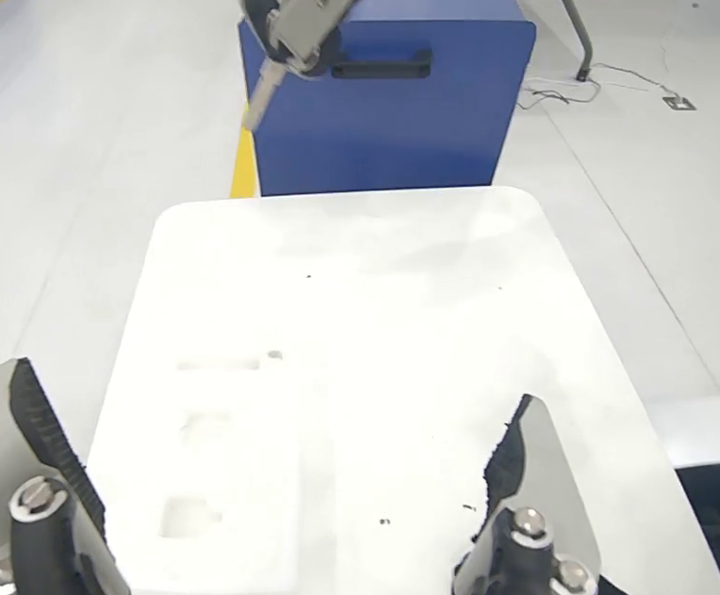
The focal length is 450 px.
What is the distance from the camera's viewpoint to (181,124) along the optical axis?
218.5 centimetres

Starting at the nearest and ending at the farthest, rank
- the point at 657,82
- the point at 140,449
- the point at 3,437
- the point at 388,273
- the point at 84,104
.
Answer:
the point at 3,437
the point at 140,449
the point at 388,273
the point at 84,104
the point at 657,82

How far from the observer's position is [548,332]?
22.79 inches

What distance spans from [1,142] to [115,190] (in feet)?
2.81

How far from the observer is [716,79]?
2.68 m

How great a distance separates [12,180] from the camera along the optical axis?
1.86m

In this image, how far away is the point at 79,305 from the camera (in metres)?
1.38

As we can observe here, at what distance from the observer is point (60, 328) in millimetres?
1312

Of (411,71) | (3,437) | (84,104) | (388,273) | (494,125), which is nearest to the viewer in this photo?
(3,437)

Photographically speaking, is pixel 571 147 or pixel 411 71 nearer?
pixel 411 71

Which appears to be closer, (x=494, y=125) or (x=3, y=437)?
(x=3, y=437)

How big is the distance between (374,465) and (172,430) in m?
0.21

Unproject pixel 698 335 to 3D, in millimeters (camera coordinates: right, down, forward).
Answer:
(1009, 115, 1467)

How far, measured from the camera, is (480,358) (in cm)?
54.5

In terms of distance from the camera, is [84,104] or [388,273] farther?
[84,104]

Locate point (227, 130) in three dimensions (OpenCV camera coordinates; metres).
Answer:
(-0.610, -0.768, 2.149)

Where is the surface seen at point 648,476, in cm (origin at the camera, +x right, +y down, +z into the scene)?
(28.1, 17.3, 45.1)

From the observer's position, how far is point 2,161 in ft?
6.45

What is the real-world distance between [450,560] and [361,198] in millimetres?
552

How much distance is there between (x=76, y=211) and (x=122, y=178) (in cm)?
25.4

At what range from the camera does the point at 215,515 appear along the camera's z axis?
36.2 cm

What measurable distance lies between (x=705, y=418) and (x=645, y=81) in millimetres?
2364

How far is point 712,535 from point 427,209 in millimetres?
689
